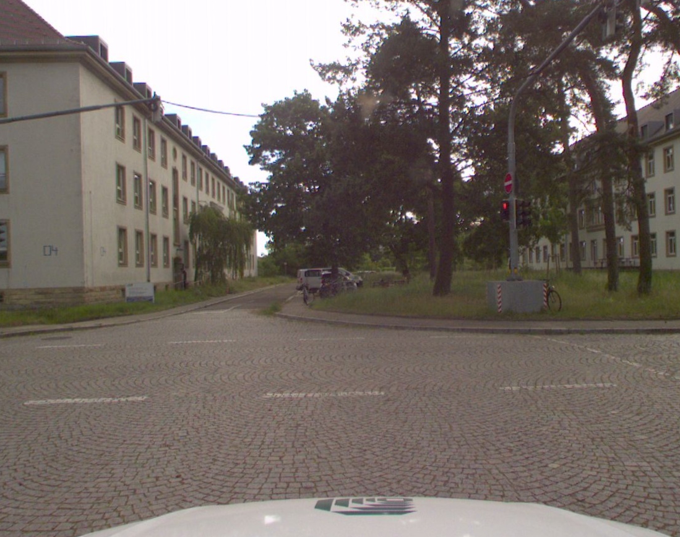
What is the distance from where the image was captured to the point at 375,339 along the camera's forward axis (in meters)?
13.1

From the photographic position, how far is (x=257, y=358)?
34.6 ft

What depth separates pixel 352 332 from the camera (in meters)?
15.2

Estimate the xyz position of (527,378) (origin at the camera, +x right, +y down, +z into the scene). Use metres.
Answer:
(2.56, 1.48, 8.14)

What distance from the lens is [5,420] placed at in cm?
669

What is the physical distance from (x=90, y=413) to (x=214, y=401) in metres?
1.36

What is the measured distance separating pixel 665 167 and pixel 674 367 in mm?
48074

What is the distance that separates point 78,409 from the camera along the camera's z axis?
7.08 meters

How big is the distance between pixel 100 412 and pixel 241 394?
1.64 metres

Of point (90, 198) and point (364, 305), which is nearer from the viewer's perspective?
point (364, 305)

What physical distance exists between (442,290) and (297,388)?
18222 mm

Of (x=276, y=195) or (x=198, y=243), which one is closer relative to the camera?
(x=276, y=195)

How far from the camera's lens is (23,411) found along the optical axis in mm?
7006

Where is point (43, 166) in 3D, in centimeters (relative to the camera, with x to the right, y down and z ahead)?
(-1389, -469, 2850)

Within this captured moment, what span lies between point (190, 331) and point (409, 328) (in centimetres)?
604

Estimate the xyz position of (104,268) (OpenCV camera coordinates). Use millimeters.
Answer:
(-12061, 30, 31077)

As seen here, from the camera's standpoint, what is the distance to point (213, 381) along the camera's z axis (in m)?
8.52

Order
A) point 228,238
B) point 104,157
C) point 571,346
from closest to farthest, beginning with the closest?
1. point 571,346
2. point 104,157
3. point 228,238

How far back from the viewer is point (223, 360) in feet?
34.3

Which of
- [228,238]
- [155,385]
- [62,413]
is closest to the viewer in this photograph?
[62,413]

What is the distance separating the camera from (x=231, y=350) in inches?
471

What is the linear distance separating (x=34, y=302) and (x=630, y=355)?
26.7m

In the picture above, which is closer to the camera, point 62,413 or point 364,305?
point 62,413
